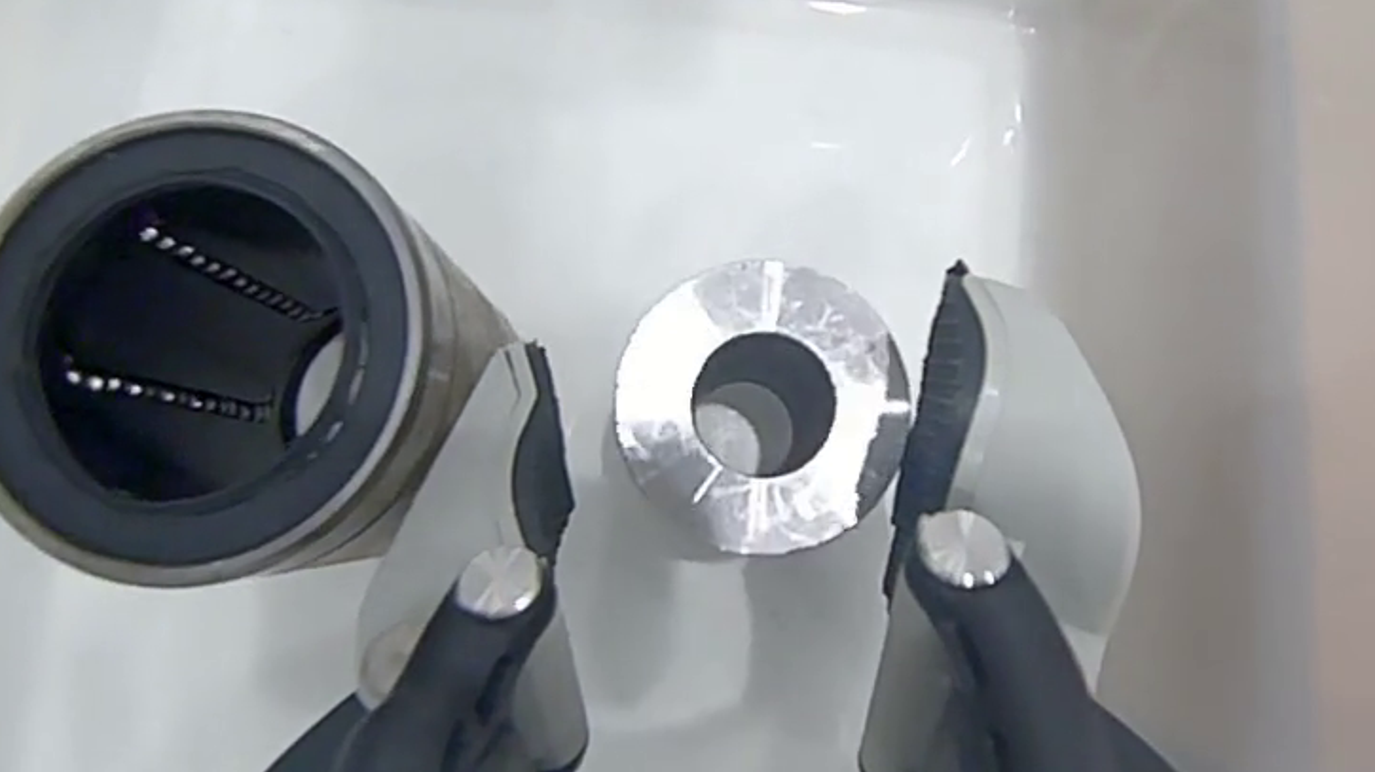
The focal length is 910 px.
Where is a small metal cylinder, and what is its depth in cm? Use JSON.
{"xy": [186, 410], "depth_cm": 11.7}
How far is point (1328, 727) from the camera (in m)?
0.093
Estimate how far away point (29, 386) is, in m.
0.093
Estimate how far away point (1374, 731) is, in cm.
8.7
